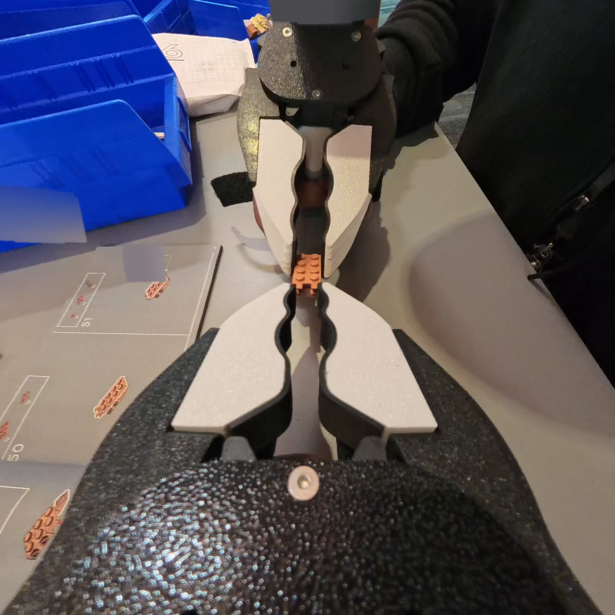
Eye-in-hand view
Pick the nearer of the surface at (81, 22) and the surface at (570, 339).
=> surface at (570, 339)
how far away is the surface at (556, 104) from the grey table at (499, 299)
Measure in mm. Digits only.
=> 139
Give the depth of the grey table at (499, 299) relative to the camera. Measure in mm. Digits only.
=> 199
The surface at (556, 104) or the surface at (157, 541), which one's closer?
=> surface at (157, 541)
What distance is the surface at (71, 457) from the camera at (mm)? Digits only.
=> 163
Give me the depth of the surface at (266, 267). Measure in mm. Digits only.
=> 232
Could you estimate how far the surface at (520, 303) is from the camera (mm)? Digits only.
=> 196
